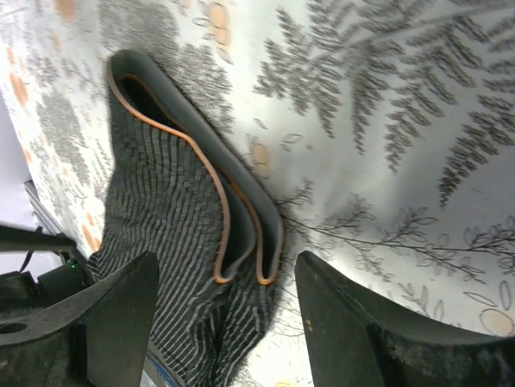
From the wrist camera, does the cloth located at column 398, row 110 show up left or right of the gripper? Reply in plain English.

Right, no doubt.

